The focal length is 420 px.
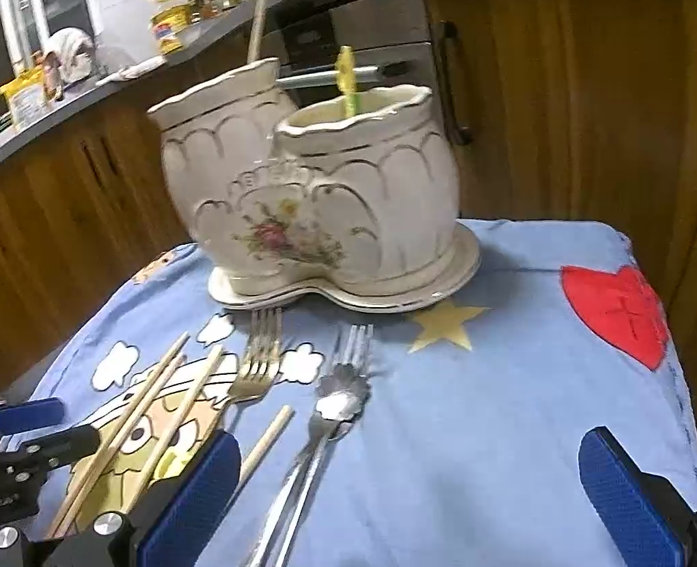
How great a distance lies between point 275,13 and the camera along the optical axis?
0.72m

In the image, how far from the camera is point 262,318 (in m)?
0.27

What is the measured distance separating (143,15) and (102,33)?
0.611 feet

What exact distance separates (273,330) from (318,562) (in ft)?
0.49

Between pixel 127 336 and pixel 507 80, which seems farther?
pixel 507 80

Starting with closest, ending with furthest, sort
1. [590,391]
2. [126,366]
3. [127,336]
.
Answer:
[590,391]
[126,366]
[127,336]

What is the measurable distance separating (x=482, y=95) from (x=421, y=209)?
11.64 inches

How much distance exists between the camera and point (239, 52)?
880 mm

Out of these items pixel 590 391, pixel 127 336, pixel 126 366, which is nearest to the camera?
pixel 590 391

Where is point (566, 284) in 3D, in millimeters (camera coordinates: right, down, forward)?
(126, -1, 221)

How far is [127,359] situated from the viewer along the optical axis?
0.28 meters

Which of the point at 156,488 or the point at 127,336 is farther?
the point at 127,336

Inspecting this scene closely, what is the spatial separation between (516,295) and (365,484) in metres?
0.14

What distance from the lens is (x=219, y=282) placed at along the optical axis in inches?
11.46

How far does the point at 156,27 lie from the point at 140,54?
0.426 feet

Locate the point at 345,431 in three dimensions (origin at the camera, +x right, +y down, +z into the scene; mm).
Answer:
(-2, 67, 185)

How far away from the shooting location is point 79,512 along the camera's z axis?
0.18 meters

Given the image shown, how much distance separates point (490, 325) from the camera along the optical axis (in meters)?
0.21

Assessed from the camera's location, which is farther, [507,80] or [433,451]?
[507,80]

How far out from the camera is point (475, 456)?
15.4 cm

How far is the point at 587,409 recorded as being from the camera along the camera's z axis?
0.15 meters

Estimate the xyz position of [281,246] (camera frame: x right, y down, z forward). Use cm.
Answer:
(-3.8, -2.1, 23.5)

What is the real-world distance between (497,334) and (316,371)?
9.9cm
